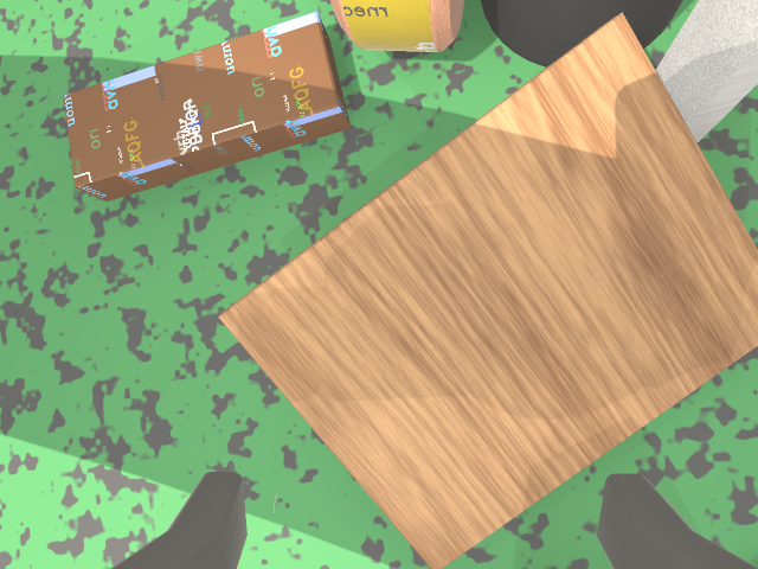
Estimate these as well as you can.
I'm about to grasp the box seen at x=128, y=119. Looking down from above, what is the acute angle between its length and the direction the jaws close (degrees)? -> 13
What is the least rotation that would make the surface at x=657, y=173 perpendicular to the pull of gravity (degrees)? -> 24
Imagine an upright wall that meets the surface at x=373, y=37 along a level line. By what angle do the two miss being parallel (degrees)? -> 8
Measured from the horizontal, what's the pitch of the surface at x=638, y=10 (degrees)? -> 90
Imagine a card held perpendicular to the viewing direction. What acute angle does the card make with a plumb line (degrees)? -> 77
